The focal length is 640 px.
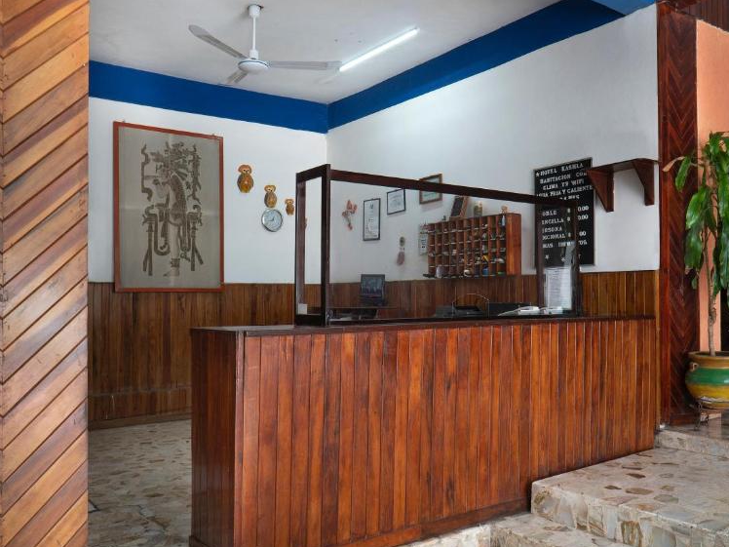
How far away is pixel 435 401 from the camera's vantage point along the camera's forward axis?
122 inches

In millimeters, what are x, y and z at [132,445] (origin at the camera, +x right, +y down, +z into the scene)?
(-1854, 1372, 5170)

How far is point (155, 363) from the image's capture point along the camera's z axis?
6.32 metres

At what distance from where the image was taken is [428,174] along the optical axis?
20.4ft

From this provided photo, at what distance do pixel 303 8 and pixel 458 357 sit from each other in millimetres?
3333

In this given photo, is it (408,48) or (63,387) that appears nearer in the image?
(63,387)

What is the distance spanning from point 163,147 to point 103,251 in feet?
3.81

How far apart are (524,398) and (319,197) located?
1566mm

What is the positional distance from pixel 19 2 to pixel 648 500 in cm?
336

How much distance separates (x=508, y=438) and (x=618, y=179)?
2203mm

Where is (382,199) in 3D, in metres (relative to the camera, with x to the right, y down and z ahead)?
(0.10, -0.41, 3.59)

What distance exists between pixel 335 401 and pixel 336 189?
1.01 meters

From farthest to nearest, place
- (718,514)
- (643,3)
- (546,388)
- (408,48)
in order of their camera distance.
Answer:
(408,48) > (643,3) > (546,388) > (718,514)

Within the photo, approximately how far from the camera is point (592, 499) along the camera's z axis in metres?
3.16

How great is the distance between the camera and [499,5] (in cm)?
506

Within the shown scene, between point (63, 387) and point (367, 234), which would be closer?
point (63, 387)

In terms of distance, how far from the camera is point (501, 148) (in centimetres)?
547

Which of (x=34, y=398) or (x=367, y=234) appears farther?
(x=367, y=234)

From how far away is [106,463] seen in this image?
4.55 meters

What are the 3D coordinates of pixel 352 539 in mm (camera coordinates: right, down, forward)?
(-53, 1179, 2820)

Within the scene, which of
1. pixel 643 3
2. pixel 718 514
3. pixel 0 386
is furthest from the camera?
pixel 643 3

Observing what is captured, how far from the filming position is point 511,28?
17.7 feet

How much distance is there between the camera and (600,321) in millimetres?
3886
